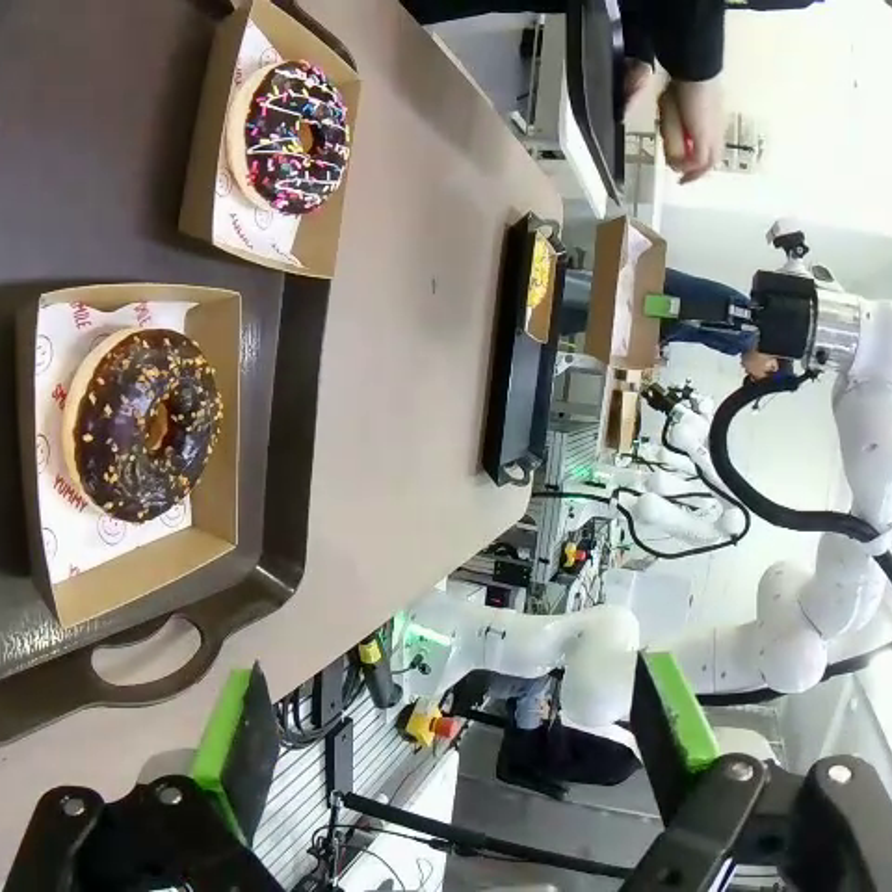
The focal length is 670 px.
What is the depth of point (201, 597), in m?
0.391
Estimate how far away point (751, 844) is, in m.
0.083
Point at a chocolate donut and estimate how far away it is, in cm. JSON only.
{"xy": [144, 409], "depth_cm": 27.0}
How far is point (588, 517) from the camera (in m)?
3.020
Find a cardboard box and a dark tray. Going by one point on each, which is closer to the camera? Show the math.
Cardboard box: at (621, 335), depth ~ 63.8 cm
Dark tray: at (64, 149), depth ~ 24.1 cm
Compare the depths: 24.1 < 63.8
Answer: dark tray
